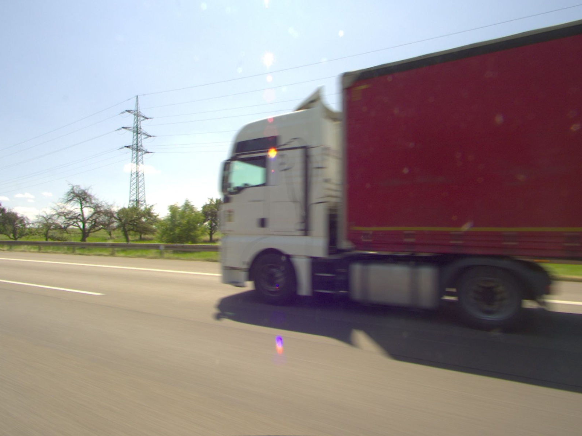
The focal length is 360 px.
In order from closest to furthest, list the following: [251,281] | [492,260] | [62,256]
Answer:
[492,260] < [251,281] < [62,256]

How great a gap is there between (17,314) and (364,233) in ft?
21.3

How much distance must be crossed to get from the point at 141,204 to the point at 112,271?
229ft

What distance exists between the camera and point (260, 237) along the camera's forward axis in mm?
7149

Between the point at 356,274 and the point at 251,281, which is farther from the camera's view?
the point at 251,281

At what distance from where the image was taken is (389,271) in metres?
5.88

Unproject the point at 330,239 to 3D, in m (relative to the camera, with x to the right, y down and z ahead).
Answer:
(0.71, 0.36, 6.41)

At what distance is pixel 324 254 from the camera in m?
6.40

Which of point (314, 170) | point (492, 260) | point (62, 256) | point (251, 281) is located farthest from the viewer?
point (62, 256)

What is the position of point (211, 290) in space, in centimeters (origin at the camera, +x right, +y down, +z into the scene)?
(-191, 166, 843)

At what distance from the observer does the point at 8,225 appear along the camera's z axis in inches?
2383

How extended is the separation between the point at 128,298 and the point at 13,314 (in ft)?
6.46

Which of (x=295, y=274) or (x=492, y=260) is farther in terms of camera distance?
(x=295, y=274)

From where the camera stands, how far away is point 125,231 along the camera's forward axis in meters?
44.0

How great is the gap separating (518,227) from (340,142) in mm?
2937

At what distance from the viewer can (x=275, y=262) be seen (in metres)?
6.87

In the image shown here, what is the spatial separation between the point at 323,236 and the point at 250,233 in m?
1.72

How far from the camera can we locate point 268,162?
7.12 metres

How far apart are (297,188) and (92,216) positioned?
51.4 metres

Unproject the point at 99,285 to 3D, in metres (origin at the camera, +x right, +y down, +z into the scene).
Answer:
(-5.02, 1.70, 9.10)

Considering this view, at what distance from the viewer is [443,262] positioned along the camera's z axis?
6.02 meters

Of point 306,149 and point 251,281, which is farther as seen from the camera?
point 251,281

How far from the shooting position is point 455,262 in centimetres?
603
